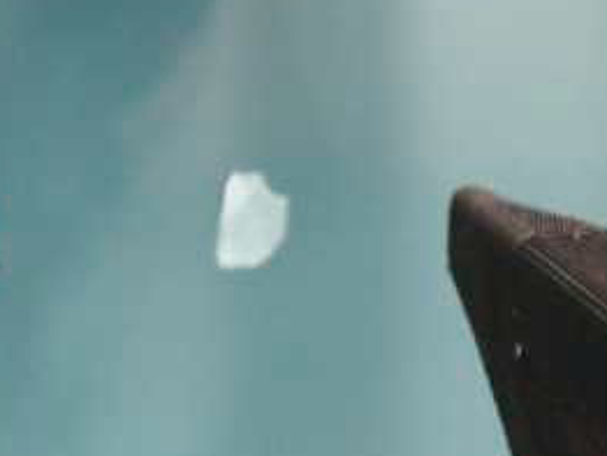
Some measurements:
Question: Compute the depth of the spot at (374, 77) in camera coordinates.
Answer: roughly 27.9 cm

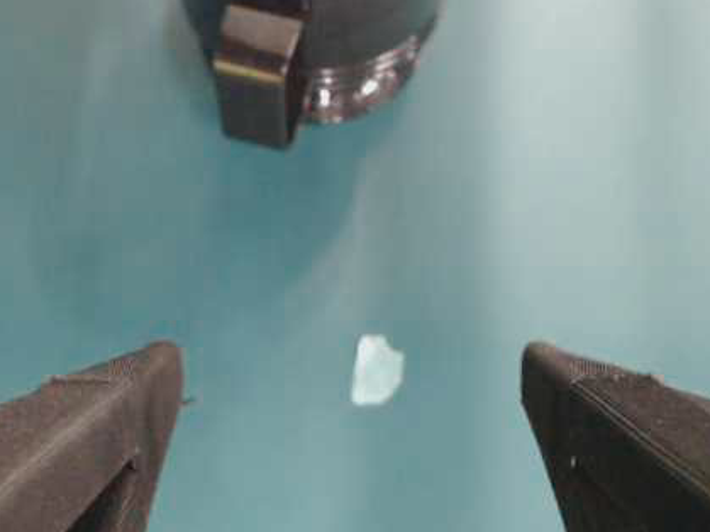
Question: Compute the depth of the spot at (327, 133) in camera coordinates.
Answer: roughly 29.2 cm

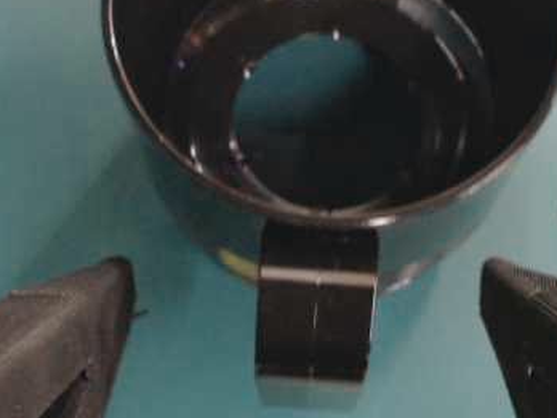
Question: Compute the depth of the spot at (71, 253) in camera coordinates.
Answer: roughly 20.8 cm

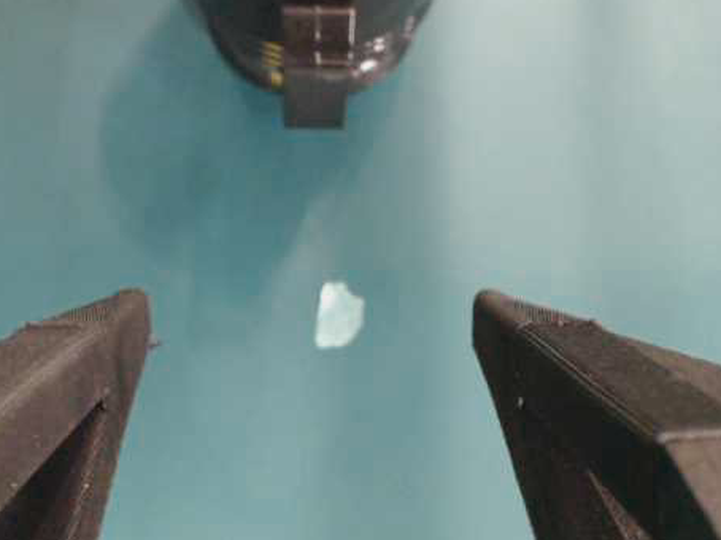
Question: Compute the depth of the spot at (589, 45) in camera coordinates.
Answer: roughly 30.1 cm

